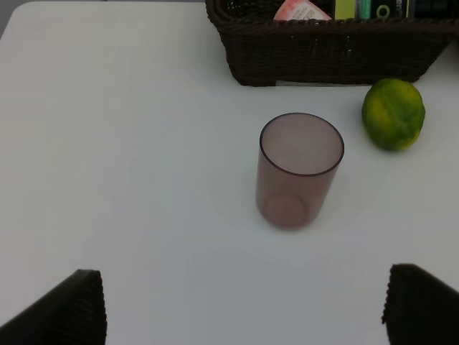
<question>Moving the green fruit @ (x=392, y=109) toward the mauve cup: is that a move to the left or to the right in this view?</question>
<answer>Left</answer>
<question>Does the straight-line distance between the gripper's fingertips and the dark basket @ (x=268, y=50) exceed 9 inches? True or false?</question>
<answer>True</answer>
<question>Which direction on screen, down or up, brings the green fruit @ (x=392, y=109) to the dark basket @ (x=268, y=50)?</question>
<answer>Up</answer>
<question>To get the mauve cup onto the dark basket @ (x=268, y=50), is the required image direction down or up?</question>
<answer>Up</answer>
